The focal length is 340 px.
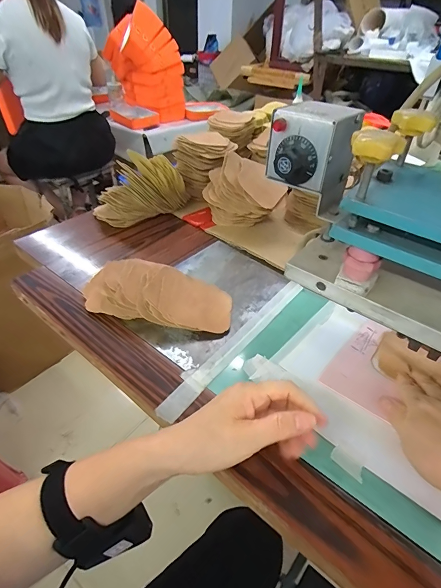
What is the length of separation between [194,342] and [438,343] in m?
0.257

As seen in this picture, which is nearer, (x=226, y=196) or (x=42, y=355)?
(x=226, y=196)

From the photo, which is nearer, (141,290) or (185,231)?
(141,290)

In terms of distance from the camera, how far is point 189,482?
99.4 cm

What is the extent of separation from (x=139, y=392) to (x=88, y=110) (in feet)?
4.532

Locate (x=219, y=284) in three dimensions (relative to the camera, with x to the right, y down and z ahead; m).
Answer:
(-0.001, -0.014, 0.507)

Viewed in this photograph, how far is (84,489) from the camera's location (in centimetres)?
28.3

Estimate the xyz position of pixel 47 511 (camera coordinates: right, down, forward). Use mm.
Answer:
(-142, 179, 281)

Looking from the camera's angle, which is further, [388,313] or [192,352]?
[192,352]

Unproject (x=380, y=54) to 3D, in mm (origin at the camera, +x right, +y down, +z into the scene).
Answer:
(1054, -1575, 2251)

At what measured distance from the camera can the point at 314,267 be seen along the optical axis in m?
0.374

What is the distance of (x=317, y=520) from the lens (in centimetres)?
28.4

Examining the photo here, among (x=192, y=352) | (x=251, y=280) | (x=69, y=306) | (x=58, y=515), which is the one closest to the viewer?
(x=58, y=515)

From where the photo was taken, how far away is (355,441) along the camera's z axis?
1.076 feet

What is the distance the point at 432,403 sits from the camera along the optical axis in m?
0.301

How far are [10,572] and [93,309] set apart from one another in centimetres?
26.9

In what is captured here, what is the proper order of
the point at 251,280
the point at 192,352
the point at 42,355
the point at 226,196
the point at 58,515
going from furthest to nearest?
1. the point at 42,355
2. the point at 226,196
3. the point at 251,280
4. the point at 192,352
5. the point at 58,515

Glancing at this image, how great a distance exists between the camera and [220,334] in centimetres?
43.4

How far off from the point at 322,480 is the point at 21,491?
0.865 feet

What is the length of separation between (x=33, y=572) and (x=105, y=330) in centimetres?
23.6

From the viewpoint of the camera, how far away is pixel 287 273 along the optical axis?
0.376 meters

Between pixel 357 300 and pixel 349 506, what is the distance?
181mm

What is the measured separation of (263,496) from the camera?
295 mm
